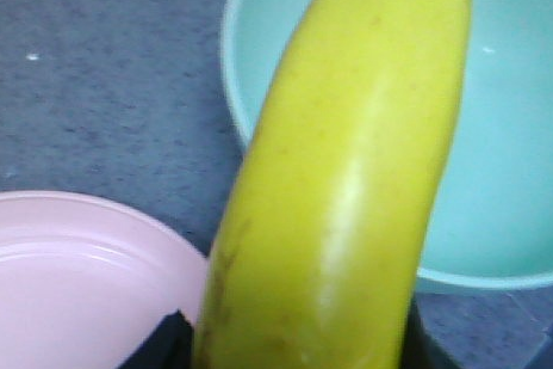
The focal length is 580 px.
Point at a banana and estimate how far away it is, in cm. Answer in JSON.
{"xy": [339, 260], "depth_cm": 9.5}
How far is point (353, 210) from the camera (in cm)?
9.6
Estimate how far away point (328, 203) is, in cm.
9.5
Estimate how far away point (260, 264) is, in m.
0.096
